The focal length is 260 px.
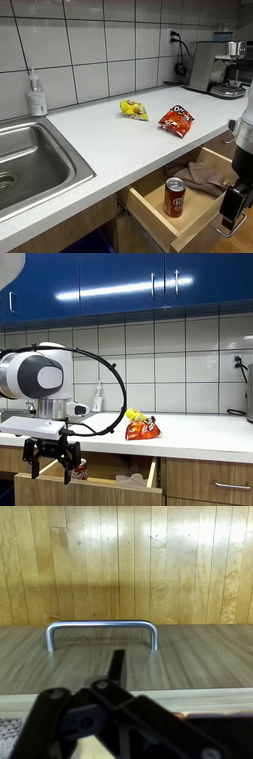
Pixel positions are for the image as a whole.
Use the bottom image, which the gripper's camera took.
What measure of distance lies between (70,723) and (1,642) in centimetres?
21.6

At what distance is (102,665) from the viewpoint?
0.235 m

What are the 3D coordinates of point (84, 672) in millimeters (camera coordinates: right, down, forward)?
(-35, 34, 223)

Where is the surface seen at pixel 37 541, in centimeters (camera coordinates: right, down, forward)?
(-32.1, -33.2, 96.8)

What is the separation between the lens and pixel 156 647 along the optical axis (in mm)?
263

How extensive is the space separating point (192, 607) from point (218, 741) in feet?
3.290

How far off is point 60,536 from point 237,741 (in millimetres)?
998

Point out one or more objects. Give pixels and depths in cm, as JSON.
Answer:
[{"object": "silver bar handle", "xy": [100, 625], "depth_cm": 27.0}]

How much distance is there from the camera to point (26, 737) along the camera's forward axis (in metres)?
0.088

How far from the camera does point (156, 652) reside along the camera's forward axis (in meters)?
0.259

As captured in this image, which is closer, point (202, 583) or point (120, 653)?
point (120, 653)

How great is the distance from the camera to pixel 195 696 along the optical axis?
0.197 m

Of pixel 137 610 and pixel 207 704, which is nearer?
pixel 207 704

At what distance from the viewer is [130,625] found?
0.266m

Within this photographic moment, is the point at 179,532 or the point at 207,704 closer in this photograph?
the point at 207,704

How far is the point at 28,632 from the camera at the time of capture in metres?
0.317

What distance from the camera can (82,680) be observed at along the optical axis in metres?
0.211

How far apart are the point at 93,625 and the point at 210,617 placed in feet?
2.865
